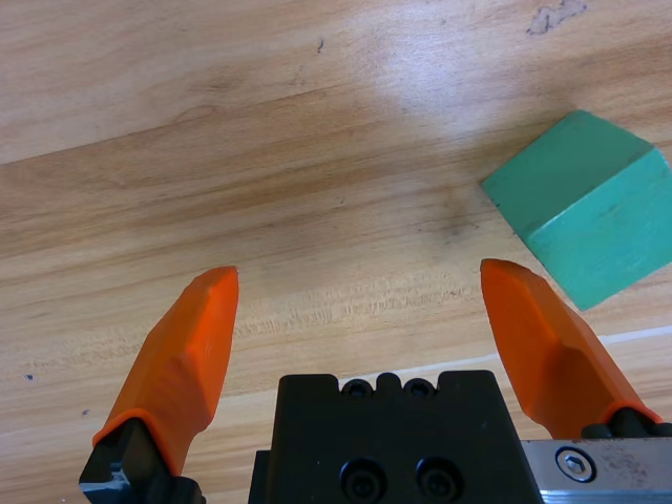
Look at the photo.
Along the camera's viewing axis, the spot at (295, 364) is 0.21 metres out.
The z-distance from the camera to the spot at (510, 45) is 0.13 metres.
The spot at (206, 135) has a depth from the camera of 0.14 metres.
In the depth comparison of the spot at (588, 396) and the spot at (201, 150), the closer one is the spot at (588, 396).
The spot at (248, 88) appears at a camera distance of 0.13 metres.
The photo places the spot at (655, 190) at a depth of 0.11 metres.
